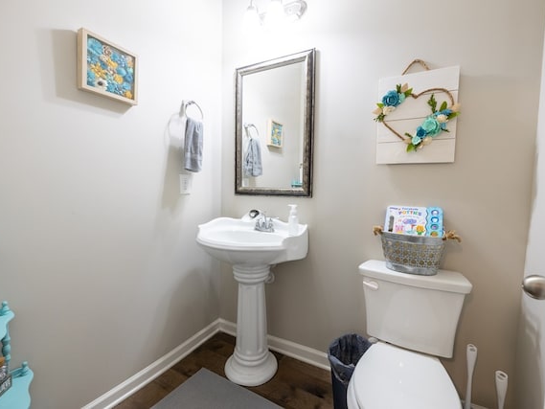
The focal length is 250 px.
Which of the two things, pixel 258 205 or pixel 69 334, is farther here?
pixel 258 205

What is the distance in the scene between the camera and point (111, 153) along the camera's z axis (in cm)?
122

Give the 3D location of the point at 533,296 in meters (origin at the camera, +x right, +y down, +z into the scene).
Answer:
(0.45, 0.16, 0.42)

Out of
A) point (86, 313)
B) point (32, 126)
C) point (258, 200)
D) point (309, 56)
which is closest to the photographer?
point (32, 126)

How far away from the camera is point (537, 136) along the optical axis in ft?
3.24

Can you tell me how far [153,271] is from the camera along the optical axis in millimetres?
1451

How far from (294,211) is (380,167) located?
0.52 metres

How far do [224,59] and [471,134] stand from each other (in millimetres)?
1580

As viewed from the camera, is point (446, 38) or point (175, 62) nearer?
point (446, 38)

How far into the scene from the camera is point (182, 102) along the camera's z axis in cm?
154

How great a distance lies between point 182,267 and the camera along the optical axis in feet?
5.35

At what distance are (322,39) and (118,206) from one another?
1431mm

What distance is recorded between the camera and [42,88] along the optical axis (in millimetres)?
986

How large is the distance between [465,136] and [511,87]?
0.24 meters

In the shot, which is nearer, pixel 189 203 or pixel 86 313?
pixel 86 313

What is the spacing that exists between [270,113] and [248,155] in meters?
0.31

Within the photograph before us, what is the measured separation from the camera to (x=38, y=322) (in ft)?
3.37

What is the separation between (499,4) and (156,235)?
6.46 feet

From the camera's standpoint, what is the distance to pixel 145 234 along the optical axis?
140 centimetres

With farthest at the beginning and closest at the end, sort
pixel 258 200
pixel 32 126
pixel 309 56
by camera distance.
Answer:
1. pixel 258 200
2. pixel 309 56
3. pixel 32 126

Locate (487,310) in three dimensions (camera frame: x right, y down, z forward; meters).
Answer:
(0.98, 0.49, 1.12)

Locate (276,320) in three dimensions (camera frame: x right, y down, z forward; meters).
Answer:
(0.03, 0.79, 1.70)

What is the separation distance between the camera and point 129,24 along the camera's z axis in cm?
126
